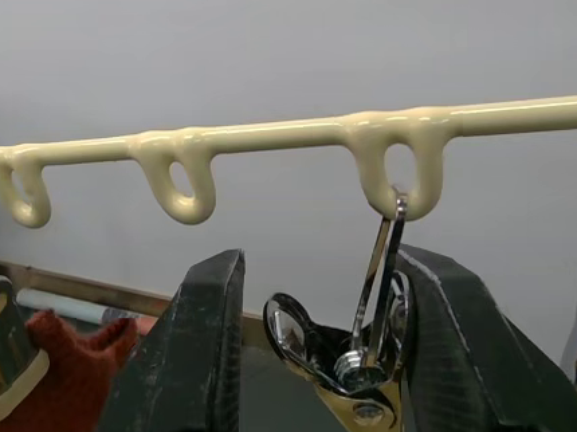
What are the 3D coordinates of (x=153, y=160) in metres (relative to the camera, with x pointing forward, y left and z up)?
(0.117, 0.030, 0.013)

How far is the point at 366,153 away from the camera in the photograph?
9.8 cm

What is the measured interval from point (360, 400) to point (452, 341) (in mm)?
32

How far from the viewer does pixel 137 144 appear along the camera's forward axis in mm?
113

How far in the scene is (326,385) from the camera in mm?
100

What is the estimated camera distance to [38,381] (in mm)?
118

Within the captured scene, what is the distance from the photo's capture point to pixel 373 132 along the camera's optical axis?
3.77 inches

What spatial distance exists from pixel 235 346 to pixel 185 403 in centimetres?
1.7

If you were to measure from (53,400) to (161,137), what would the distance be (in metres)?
0.070

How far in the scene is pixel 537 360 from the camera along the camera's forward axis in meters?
0.068

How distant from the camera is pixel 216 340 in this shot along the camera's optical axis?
0.071m

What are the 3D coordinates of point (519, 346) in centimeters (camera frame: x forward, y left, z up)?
(6.9, -3.0, -1.7)

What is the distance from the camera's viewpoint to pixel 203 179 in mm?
116

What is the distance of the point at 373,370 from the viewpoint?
0.320ft

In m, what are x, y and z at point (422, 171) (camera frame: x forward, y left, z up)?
(0.099, -0.025, 0.009)
